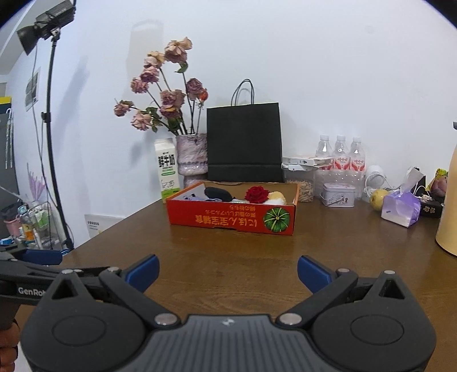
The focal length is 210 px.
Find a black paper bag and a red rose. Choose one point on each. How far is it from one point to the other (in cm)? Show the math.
Black paper bag: at (245, 146), depth ≈ 67.4 cm
Red rose: at (256, 195), depth ≈ 52.0 cm
Difference across the image ≈ 16.9 cm
Depth difference = 67.4 − 52.0 = 15.4 cm
Distance = √(difference across the image² + depth difference²) = √(16.9² + 15.4²) = 22.9 cm
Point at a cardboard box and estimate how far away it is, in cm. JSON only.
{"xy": [264, 219], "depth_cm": 46.7}
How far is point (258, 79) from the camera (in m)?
0.687
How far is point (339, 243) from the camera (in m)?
0.406
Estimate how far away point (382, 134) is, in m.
0.608
